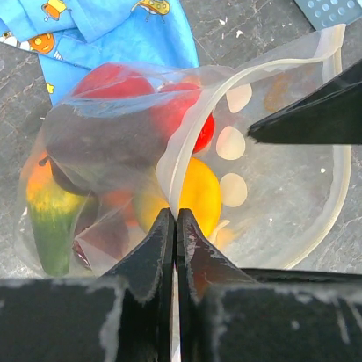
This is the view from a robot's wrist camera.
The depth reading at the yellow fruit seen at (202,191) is 27 cm.
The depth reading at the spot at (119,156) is 19 cm.
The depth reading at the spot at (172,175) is 13 cm.
